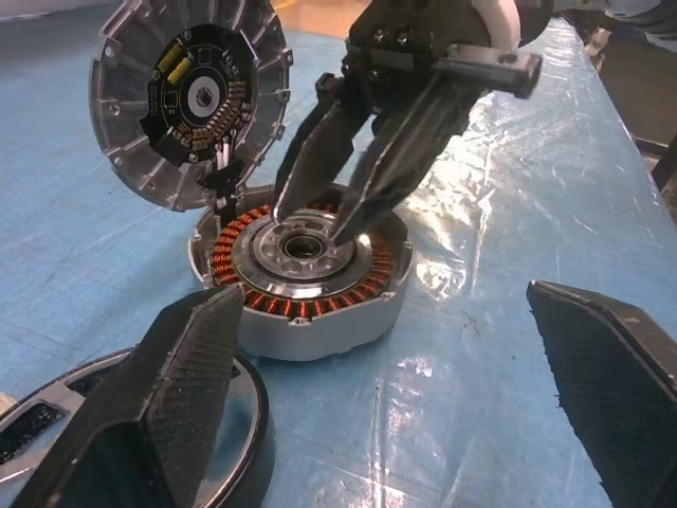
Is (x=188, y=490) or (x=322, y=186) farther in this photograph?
(x=322, y=186)

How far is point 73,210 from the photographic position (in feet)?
0.760

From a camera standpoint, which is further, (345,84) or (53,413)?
(345,84)

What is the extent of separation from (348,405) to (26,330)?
0.135 m

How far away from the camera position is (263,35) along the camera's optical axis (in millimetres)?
171

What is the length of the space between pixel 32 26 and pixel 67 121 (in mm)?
310

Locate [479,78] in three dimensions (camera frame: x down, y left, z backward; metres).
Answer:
(-0.064, -0.050, -0.148)

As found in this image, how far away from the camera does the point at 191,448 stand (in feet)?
0.239

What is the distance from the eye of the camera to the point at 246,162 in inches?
7.67

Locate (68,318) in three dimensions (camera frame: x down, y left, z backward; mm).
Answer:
(25, 115, -175)

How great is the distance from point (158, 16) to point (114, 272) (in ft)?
0.383

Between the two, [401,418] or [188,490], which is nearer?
[188,490]

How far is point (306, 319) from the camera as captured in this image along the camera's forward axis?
0.493ft

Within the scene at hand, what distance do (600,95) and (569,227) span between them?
0.337 metres

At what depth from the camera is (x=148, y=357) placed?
69 mm

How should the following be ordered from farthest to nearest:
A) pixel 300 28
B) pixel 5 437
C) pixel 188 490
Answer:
pixel 300 28 → pixel 5 437 → pixel 188 490

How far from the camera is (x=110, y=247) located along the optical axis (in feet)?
0.693

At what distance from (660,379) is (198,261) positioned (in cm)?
15.1

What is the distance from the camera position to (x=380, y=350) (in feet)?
0.571

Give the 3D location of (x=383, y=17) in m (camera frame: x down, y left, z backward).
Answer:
(-0.095, -0.017, -0.163)

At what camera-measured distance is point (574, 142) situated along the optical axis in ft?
1.201

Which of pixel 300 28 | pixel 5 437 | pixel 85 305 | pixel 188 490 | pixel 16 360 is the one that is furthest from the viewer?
pixel 300 28

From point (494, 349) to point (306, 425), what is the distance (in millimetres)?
86
